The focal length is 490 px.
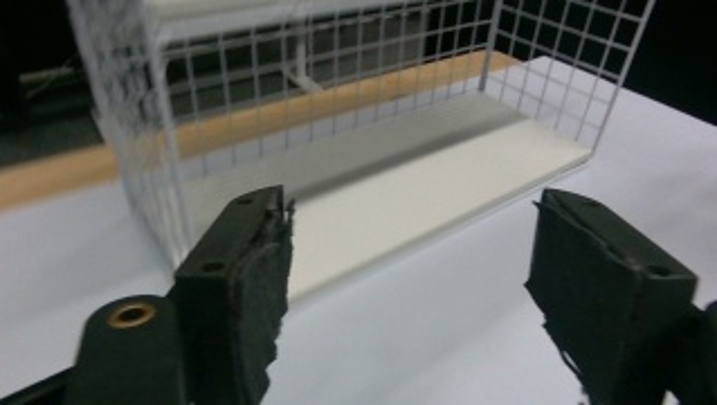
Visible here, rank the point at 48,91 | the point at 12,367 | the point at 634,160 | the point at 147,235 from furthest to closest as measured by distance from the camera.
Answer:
the point at 48,91 > the point at 634,160 > the point at 147,235 > the point at 12,367

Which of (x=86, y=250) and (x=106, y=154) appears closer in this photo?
(x=86, y=250)

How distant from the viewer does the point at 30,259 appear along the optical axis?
0.342 metres

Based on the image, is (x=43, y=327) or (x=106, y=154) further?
(x=106, y=154)

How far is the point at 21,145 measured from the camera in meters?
1.561

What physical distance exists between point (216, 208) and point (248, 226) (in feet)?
0.981

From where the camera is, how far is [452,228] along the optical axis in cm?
38.8

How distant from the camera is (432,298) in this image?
335 millimetres

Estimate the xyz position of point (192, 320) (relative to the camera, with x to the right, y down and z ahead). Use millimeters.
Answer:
(-25, 18, 74)

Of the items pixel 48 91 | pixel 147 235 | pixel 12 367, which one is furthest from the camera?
pixel 48 91

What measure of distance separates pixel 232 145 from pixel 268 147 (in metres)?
0.038

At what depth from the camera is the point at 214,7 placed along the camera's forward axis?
0.187 meters

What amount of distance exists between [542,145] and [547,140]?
1.3 centimetres

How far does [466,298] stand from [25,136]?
68.44 inches

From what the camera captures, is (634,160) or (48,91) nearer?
(634,160)

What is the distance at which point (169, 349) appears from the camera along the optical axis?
0.061 m

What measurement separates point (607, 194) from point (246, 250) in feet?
1.449

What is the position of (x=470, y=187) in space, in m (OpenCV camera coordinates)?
(0.096, -0.012, 0.417)

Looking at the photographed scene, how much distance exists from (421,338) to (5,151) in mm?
1686

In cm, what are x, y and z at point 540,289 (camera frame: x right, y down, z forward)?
(3.8, 1.8, 10.2)

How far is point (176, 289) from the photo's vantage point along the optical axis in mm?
73

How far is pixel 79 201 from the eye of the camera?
392mm

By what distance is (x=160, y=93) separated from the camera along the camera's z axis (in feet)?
0.625
